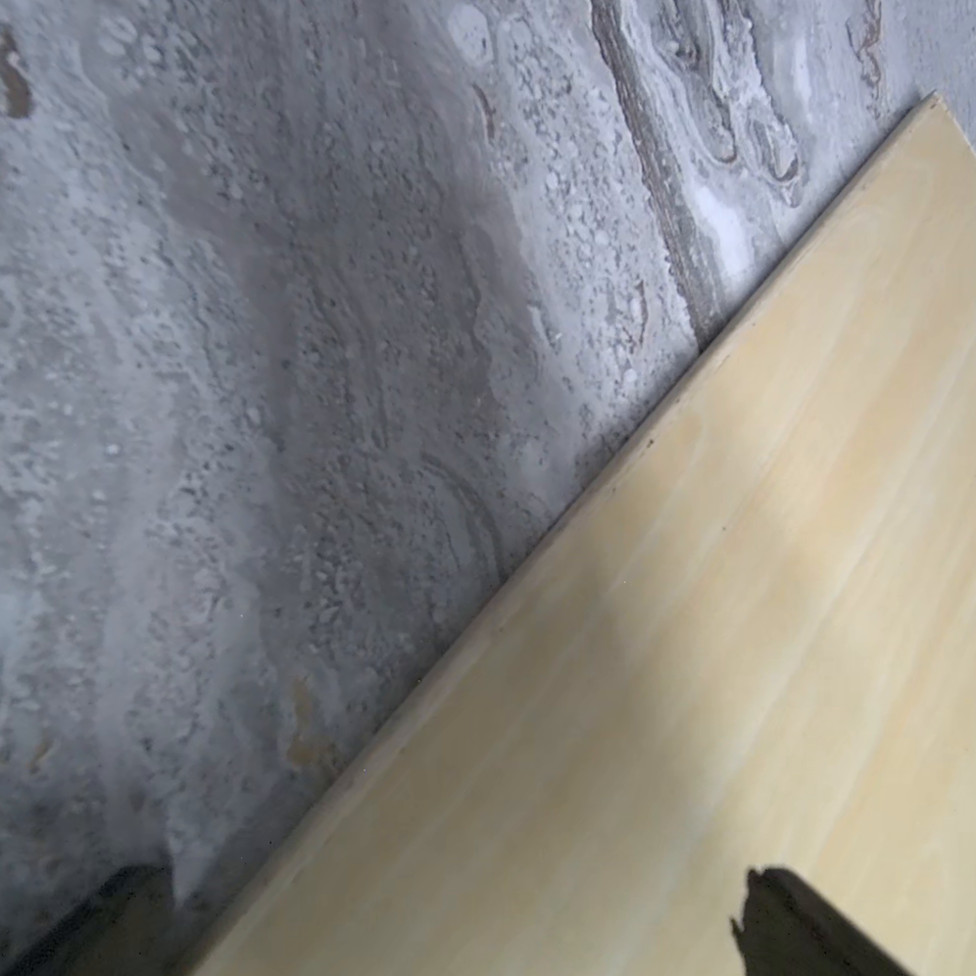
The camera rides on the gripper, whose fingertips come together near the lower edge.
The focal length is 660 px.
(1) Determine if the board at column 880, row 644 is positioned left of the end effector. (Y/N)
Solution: N
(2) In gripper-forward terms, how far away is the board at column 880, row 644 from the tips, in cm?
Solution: 7.1
